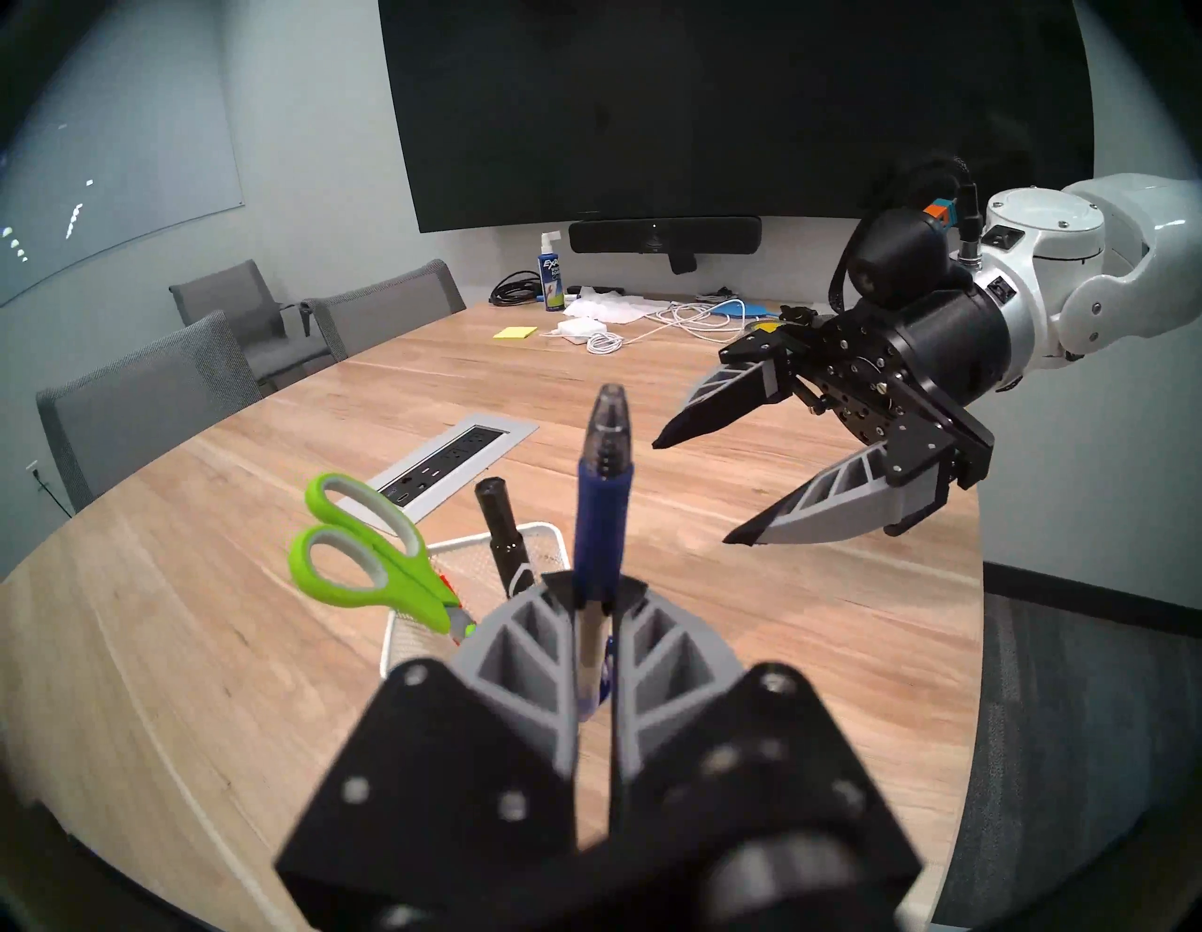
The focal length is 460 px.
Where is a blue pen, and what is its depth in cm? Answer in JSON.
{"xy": [607, 464], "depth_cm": 8.3}
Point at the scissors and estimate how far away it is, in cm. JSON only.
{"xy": [406, 584], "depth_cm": 22.8}
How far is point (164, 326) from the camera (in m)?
1.762
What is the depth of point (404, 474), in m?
0.542
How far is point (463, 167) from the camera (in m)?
1.170
